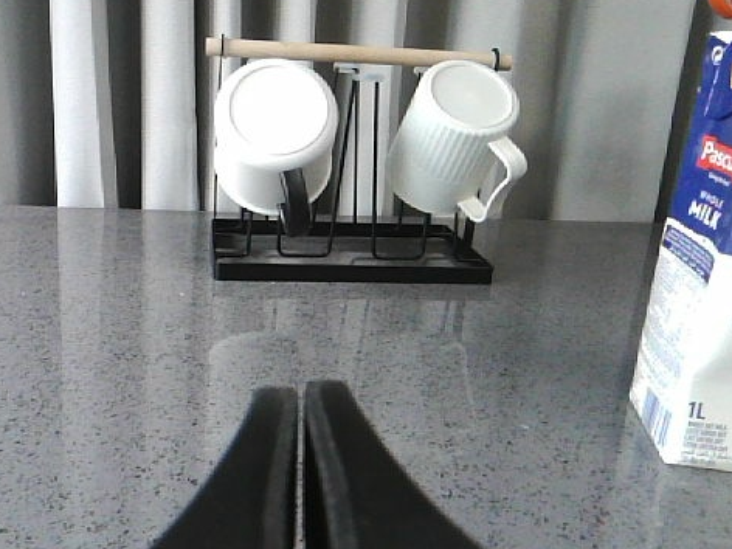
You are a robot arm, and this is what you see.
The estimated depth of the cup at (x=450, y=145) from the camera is 556 mm.
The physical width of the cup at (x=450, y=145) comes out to 99 mm.
